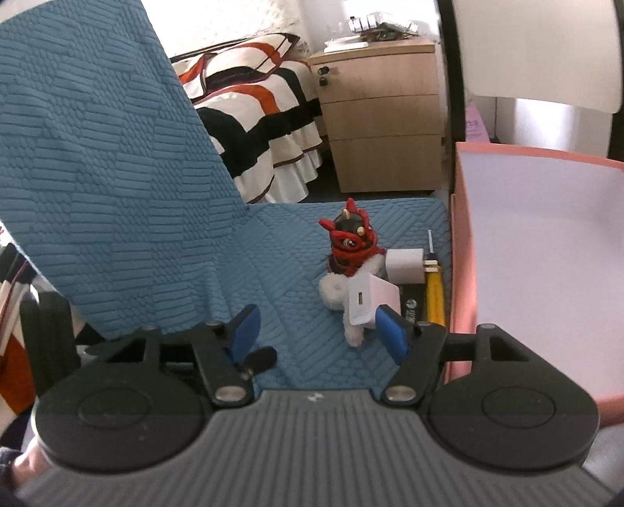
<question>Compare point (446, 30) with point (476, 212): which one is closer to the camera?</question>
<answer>point (446, 30)</answer>
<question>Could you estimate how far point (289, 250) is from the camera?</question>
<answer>about 17.8 inches</answer>
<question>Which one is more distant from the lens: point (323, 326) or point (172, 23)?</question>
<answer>point (172, 23)</answer>
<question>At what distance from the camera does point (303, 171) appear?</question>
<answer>about 38.2 inches</answer>
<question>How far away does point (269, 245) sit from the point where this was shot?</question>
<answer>about 18.7 inches</answer>
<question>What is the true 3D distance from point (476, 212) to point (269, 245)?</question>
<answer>about 13.4 inches</answer>
